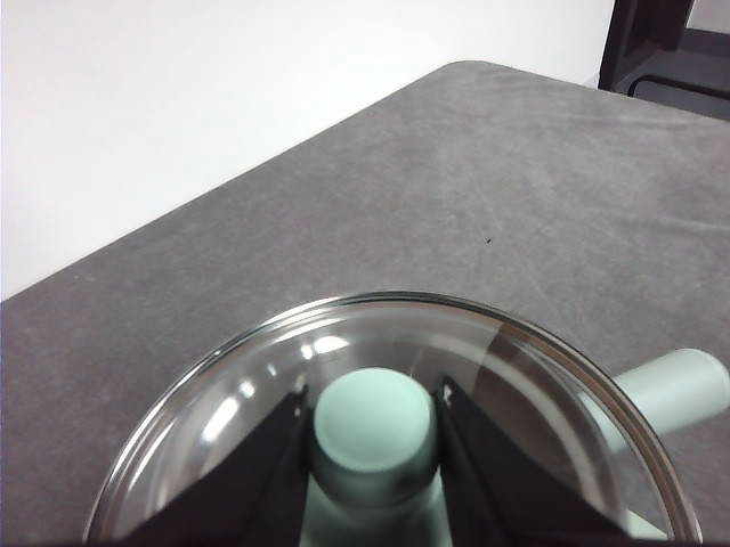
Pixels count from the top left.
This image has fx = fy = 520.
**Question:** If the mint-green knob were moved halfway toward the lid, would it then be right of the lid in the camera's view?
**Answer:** no

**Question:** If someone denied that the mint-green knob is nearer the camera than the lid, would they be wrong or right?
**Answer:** wrong

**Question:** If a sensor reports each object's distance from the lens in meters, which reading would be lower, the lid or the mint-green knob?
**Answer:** the mint-green knob

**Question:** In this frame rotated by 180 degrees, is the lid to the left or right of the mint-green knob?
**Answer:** left

